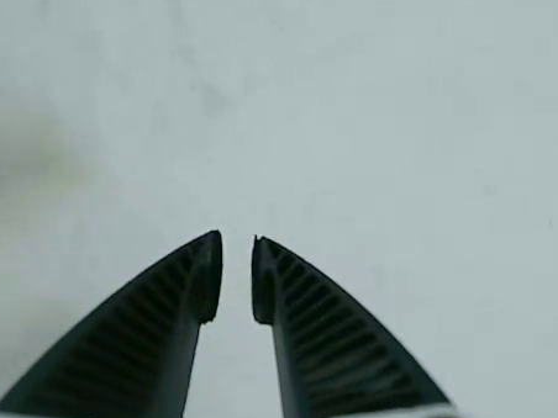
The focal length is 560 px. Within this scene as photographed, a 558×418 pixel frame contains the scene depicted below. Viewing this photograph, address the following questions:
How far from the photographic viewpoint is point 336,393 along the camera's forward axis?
0.291 feet

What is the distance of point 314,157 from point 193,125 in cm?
5.2

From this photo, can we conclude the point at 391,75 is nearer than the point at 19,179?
No

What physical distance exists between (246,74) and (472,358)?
178 mm

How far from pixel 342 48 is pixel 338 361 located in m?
0.157

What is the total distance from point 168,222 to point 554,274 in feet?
0.752

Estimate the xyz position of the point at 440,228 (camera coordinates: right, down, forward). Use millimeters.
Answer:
(74, 9, 258)

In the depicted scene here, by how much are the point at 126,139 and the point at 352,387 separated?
0.384ft

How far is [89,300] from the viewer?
172 mm

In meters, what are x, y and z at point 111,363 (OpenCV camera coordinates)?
(-0.028, 0.026, 0.095)

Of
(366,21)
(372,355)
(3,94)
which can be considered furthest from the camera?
(366,21)

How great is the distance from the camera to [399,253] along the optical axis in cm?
24.5

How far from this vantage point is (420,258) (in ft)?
0.828

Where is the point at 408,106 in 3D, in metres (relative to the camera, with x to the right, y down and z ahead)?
(0.056, -0.045, 0.243)

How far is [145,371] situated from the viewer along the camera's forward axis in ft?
0.310

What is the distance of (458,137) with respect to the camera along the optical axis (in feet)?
0.862

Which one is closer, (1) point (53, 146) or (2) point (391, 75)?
(1) point (53, 146)

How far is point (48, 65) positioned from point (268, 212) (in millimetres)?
89

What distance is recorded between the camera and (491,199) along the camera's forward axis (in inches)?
10.94

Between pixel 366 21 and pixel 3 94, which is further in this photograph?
pixel 366 21

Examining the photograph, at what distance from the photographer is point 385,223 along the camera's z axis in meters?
0.239

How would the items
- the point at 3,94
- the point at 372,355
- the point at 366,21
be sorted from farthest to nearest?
the point at 366,21
the point at 3,94
the point at 372,355

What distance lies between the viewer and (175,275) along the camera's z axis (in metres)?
0.119
